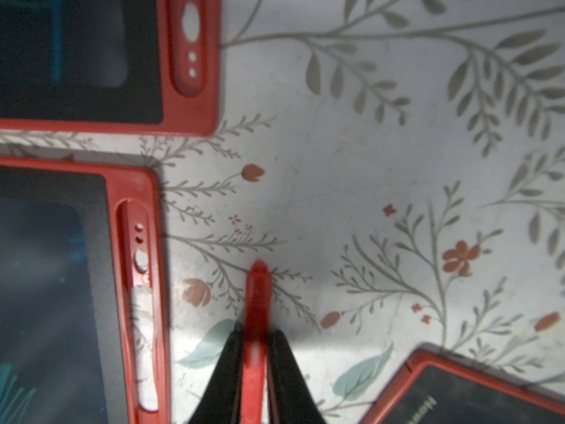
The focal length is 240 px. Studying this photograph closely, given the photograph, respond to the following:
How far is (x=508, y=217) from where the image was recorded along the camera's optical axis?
3.52 inches

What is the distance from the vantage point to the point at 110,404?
94 millimetres

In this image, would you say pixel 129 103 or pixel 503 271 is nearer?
pixel 129 103

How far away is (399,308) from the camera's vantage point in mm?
97

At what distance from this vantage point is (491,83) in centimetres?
7.6

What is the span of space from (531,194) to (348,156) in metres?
0.063

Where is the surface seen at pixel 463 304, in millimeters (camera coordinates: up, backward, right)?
(-33, -99, 68)

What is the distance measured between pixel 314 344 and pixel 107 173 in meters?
0.094

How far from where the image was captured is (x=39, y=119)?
0.062 metres

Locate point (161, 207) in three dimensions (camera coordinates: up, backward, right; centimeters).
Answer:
(0.1, -7.6, -4.1)

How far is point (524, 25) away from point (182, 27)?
3.72 inches

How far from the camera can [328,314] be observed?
0.095 meters

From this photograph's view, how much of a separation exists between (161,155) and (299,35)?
53mm

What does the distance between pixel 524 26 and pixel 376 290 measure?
0.085 m

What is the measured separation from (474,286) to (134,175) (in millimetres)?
125

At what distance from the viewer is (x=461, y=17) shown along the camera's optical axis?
70mm

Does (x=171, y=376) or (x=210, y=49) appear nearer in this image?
(x=210, y=49)

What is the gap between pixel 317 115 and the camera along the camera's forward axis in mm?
73

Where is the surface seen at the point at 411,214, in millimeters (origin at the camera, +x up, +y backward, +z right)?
(-1, -86, 43)

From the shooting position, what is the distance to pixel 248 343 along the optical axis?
0.301 feet

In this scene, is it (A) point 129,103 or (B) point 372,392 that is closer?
(A) point 129,103
